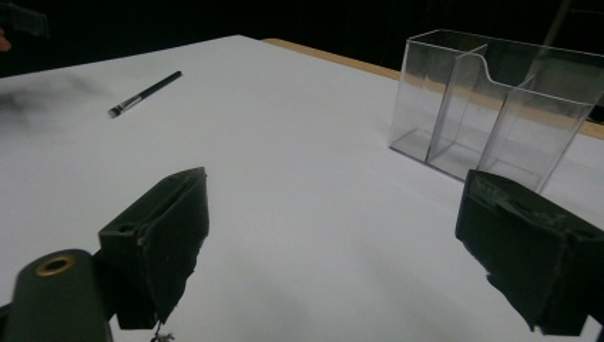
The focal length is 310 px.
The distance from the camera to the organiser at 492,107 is 22 cm.
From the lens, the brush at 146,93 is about 41 cm away.
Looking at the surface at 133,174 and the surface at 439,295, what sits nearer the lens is the surface at 439,295.
